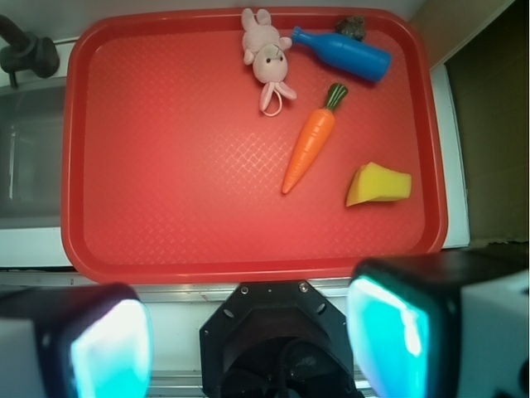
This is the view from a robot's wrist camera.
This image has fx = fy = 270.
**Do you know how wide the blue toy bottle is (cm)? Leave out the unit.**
3.0

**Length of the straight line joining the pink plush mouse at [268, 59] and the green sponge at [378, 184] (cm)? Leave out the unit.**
16.0

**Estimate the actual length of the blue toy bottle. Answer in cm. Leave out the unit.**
10.4

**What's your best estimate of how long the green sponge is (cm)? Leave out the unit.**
6.1

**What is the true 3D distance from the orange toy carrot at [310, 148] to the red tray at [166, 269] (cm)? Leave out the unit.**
18.8

